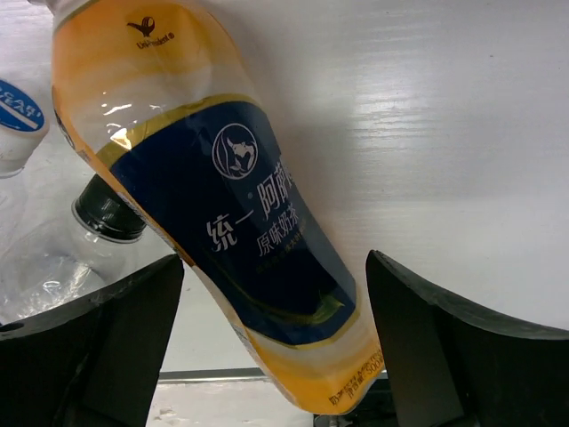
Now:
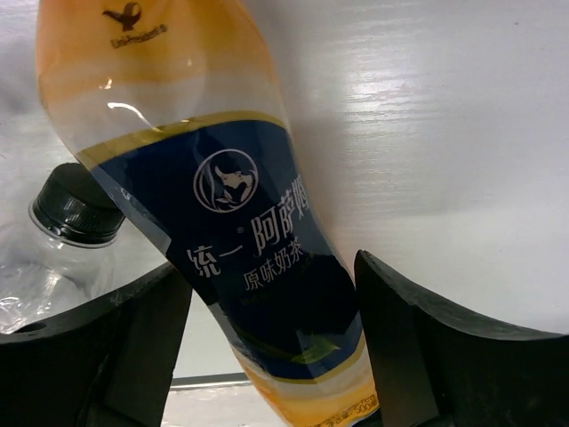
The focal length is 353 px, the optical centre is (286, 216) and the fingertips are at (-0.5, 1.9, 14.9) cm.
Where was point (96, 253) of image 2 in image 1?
[124, 248]
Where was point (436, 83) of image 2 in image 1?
[435, 94]
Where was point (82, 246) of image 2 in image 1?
[114, 241]
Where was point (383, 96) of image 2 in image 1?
[385, 106]
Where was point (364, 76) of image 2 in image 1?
[367, 89]
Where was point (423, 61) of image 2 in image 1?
[424, 74]
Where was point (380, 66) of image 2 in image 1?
[381, 80]
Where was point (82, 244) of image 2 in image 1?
[114, 239]
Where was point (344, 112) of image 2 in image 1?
[349, 119]
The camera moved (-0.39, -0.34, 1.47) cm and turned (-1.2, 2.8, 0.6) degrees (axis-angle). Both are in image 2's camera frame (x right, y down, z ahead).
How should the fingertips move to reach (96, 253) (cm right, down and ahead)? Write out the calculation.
In image 1: (124, 248)
Lens distortion: small
Without the rotation = (124, 248) rotated by (1.2, -2.8, -0.6) degrees = (103, 243)
Disparity in y = 243 - 253 = -10 px
Pixels from centre = 243 - 216 = 27 px
Depth = (focal length * move down - pixels from centre * move ahead) / disparity = (353 * (-0.34) - 27 * 1.47) / (-10) = (-120.02 - 39.69) / (-10) = -159.71 / (-10) = 16.0 cm
Right of the camera = (x - centre x) * depth / focal length = (96 - 286) * 16.0 / 353 = -8.6 cm
Down from the camera = (y - centre y) * depth / focal length = (253 - 216) * 16.0 / 353 = 1.7 cm
From the fingertips = (right, down, depth) - fingertips = (-8.6, 1.7, 16.0) - (-0.5, 1.9, 14.9) = (-8.1, -0.2, 1.1) cm
Would the fingertips close on that exact spot? no
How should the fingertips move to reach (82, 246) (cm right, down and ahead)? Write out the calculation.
In image 1: (114, 241)
Lens distortion: small
Without the rotation = (114, 241) rotated by (1.2, -2.8, -0.6) degrees = (93, 236)
Disparity in x = 93 - 82 = 11 px
Pixels from centre = 93 - 286 = -193 px
Depth = (focal length * move right - pixels from centre * move ahead) / disparity = (353 * (-0.39) - (-193) * 1.47) / 11 = (-137.67 - (-283.71)) / 11 = 146.04 / 11 = 13.3 cm
Right of the camera = (x - centre x) * depth / focal length = (82 - 286) * 13.3 / 353 = -7.7 cm
Down from the camera = (y - centre y) * depth / focal length = (246 - 216) * 13.3 / 353 = 1.1 cm
From the fingertips = (right, down, depth) - fingertips = (-7.7, 1.1, 13.3) - (-0.5, 1.9, 14.9) = (-7.2, -0.8, -1.6) cm
Would the fingertips close on that exact spot? no
